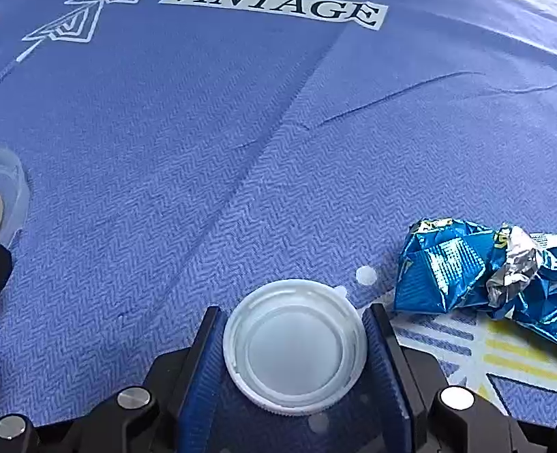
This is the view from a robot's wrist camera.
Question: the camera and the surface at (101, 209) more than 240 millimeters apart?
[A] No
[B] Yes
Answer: A

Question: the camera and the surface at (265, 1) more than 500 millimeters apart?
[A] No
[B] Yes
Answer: A

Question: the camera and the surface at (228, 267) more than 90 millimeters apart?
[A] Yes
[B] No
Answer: A

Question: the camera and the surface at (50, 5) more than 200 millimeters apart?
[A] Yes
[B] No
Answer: A

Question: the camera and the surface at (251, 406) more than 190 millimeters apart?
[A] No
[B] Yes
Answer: A

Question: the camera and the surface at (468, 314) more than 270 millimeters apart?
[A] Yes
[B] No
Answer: B

